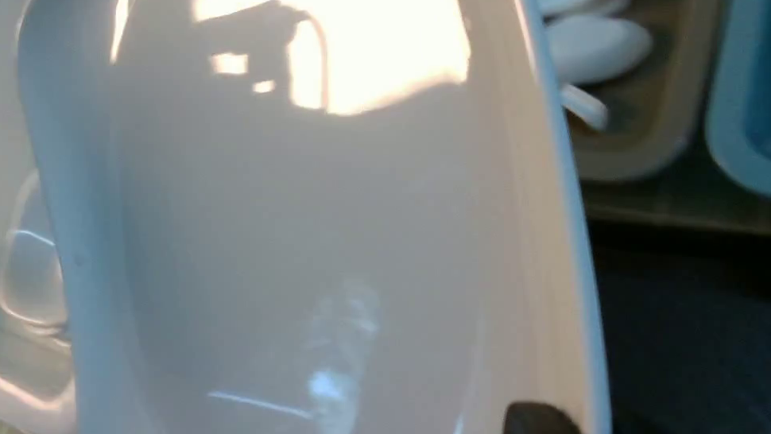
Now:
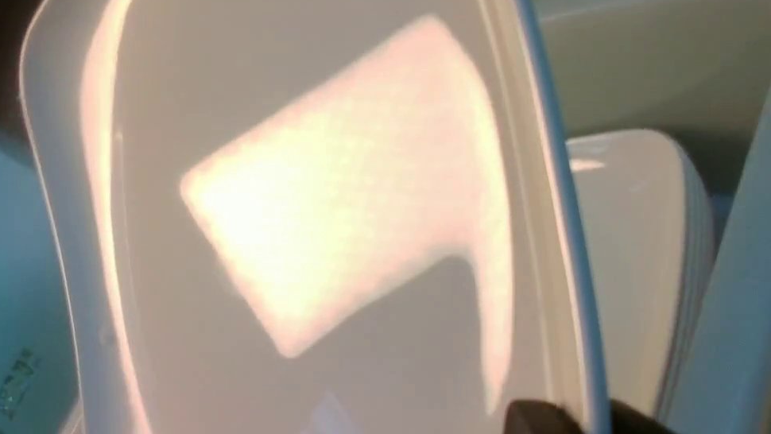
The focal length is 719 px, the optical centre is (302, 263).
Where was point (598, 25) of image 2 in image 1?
out of view
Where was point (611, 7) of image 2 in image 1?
out of view
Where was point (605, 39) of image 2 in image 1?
out of view
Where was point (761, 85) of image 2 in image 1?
out of view
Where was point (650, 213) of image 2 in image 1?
out of view
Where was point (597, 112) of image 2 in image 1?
out of view
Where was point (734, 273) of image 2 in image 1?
out of view
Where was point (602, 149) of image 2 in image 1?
out of view
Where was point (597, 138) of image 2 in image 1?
out of view
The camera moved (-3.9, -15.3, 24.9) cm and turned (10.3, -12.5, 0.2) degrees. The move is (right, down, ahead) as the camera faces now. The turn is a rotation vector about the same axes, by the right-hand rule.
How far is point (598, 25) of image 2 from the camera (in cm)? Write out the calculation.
Same point in image 1: out of view, so can't triangulate
Estimated depth ≈ 35.4 cm
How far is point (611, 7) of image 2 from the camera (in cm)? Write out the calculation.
Same point in image 1: out of view, so can't triangulate
Estimated depth ≈ 34.3 cm
